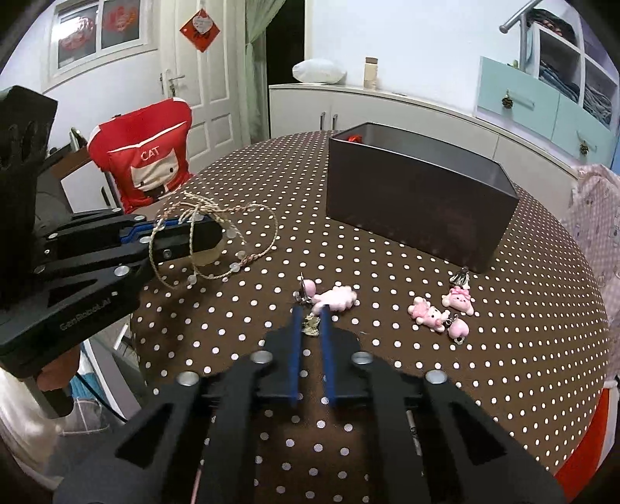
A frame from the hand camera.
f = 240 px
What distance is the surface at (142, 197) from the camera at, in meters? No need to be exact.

0.75

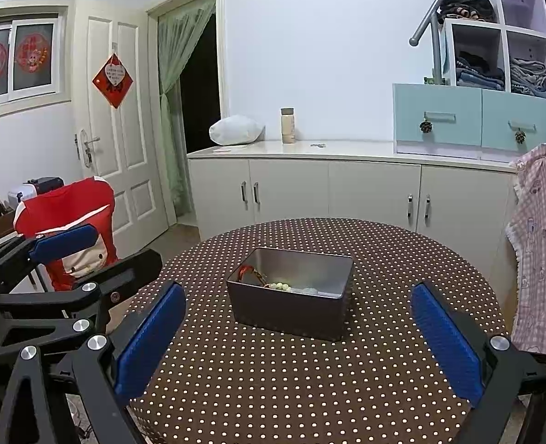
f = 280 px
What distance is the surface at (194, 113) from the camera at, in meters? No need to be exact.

2.42

